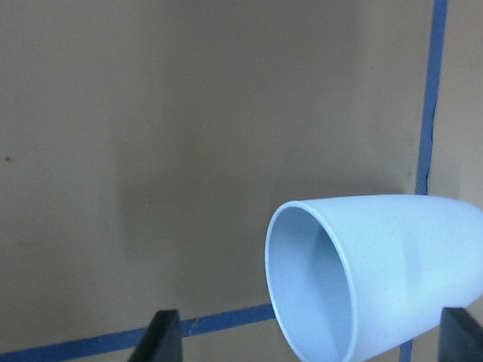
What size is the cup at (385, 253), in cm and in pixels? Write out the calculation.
Physical span ≈ 12.0 cm
Edges: (272, 306), (479, 210)
Span in the image = √((479 − 272)² + (306 − 210)²) = 228 px
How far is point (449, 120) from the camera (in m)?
0.260
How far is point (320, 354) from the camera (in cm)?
19.8
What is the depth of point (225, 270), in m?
0.230
